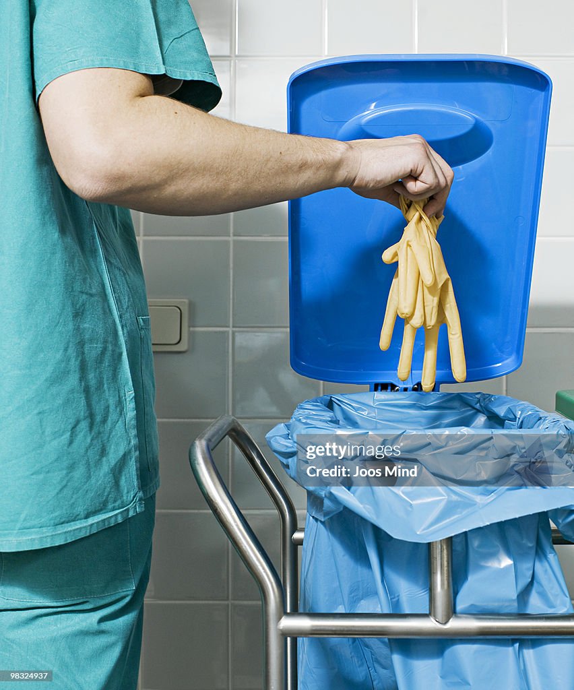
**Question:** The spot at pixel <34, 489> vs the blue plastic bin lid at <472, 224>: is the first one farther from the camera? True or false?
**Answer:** False.

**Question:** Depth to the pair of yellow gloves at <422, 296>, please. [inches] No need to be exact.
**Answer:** Approximately 44 in.

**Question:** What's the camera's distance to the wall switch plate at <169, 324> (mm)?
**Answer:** Estimated at 1634 mm.

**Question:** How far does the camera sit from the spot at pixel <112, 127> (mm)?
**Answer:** Looks like 939 mm.

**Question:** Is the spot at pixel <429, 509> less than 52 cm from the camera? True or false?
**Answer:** False.

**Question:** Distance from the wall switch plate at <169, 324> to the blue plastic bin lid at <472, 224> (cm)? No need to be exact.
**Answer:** 57 cm or so.

